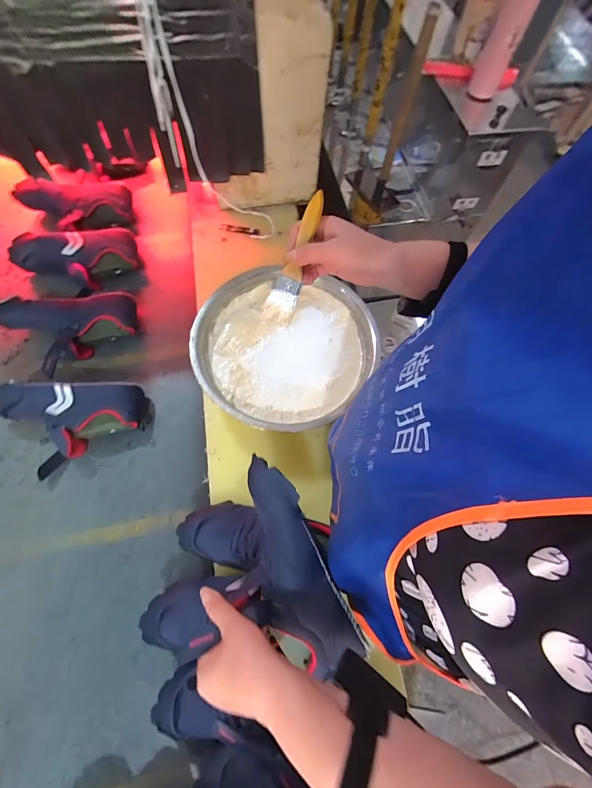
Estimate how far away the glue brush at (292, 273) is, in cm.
39.1
